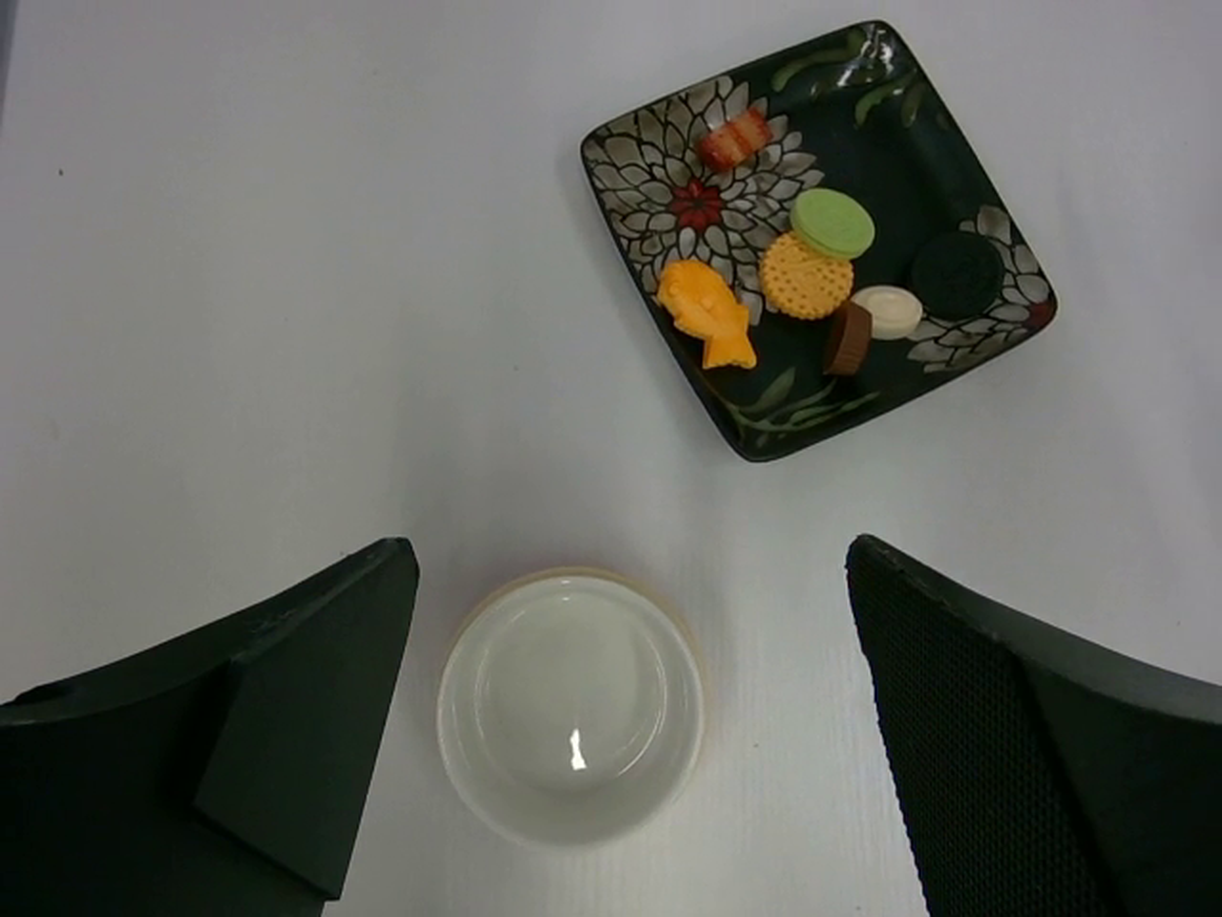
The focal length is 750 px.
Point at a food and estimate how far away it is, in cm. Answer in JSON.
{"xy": [707, 310], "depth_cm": 35.8}
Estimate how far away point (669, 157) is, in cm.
38.7
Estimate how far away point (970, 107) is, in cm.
41.9
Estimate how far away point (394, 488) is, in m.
0.365
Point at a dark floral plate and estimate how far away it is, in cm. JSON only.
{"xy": [863, 128], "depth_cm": 40.1}
